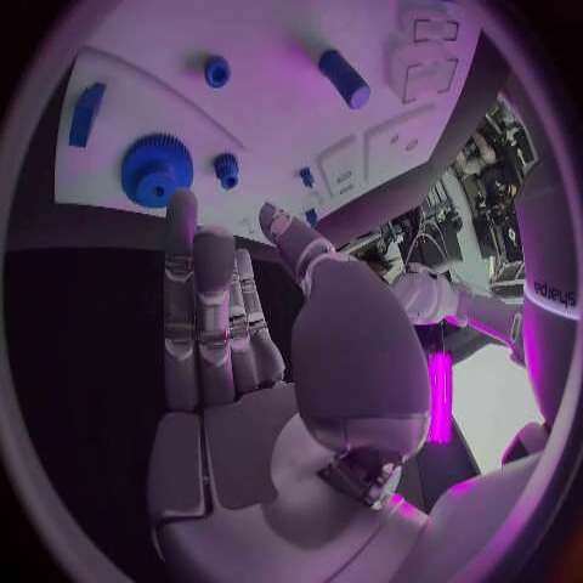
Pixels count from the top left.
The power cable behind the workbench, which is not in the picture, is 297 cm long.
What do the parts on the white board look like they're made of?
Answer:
Plastic
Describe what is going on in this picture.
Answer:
A grey robotic hand reaches towards a pale board holding blue gears and other blue parts, with another robot arm and a cluttered area off to the right.
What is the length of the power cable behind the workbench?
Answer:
The power cable is 297 cm long.
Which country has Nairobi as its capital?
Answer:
Kenya
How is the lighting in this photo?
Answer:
It is fairly dim, with a strong purple and magenta tint.
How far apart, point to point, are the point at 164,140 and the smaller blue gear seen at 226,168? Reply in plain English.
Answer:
Around 57mm.
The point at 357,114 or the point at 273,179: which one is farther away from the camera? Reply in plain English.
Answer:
The point at 273,179 is farther.
